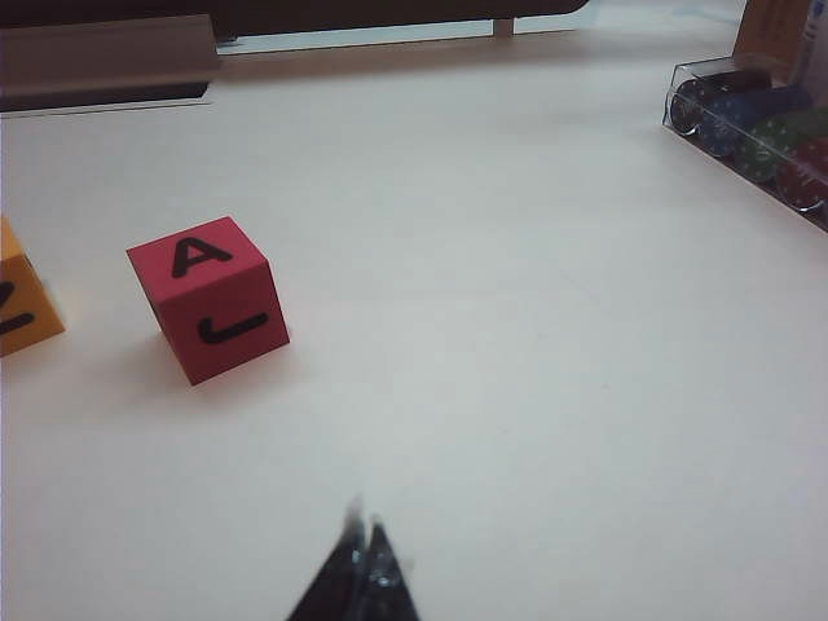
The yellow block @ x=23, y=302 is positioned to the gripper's left.
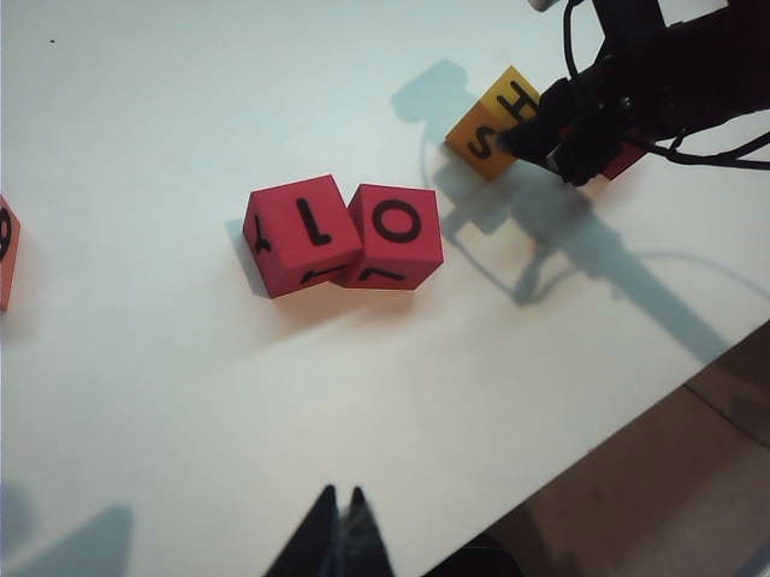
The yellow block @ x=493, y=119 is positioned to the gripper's right.
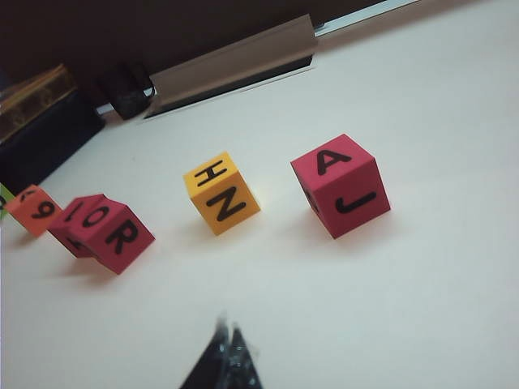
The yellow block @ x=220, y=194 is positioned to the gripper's left.
